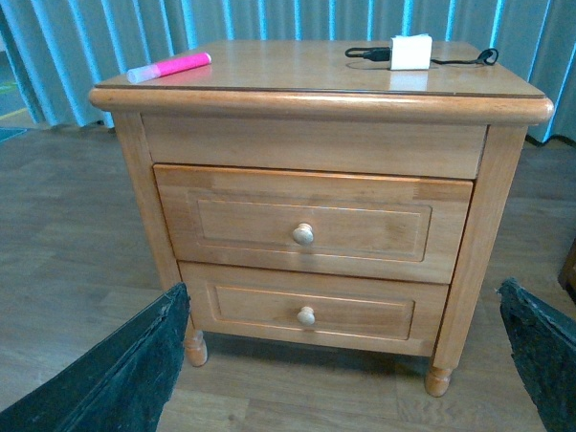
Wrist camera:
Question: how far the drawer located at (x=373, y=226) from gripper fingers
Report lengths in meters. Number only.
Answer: 0.360

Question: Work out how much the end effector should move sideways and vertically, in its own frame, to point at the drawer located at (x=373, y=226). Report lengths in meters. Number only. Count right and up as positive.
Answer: [0.070, -0.176]

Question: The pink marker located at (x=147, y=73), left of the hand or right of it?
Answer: left

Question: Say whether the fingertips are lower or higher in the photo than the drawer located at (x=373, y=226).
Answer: lower

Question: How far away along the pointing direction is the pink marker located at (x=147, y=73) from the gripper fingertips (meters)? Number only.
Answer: 0.377

